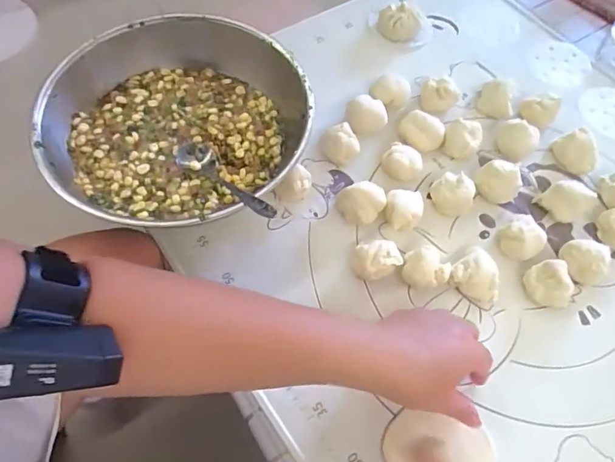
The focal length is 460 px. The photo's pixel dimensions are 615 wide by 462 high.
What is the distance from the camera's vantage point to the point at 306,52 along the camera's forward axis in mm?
614

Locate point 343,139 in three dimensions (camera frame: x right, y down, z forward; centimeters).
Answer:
(3.9, -10.0, 50.1)

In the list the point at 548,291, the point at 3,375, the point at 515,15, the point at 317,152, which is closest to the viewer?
the point at 3,375

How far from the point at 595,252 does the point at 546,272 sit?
0.172 feet

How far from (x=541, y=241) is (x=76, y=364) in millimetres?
421

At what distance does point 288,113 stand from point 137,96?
6.68 inches

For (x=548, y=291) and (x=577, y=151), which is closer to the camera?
(x=548, y=291)

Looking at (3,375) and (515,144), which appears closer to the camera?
(3,375)

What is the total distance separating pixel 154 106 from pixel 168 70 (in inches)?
2.51

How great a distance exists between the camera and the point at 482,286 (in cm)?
43.7

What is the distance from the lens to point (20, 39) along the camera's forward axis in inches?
48.42

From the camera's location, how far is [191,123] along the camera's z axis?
491 mm

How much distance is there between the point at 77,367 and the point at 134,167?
266 millimetres

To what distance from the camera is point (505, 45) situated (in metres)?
0.61

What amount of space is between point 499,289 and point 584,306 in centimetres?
8.4

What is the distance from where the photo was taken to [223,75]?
0.54 metres

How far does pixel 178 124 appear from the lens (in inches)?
19.35

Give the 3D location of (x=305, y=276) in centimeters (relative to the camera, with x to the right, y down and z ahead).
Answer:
(-0.2, 4.7, 47.0)

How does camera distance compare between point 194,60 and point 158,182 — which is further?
point 194,60

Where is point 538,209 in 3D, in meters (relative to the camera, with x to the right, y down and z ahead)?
(0.256, -0.024, 0.506)

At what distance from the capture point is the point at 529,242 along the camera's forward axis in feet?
1.49

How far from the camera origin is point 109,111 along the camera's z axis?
49.5 cm

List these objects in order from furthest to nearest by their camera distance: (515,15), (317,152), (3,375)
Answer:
(515,15)
(317,152)
(3,375)
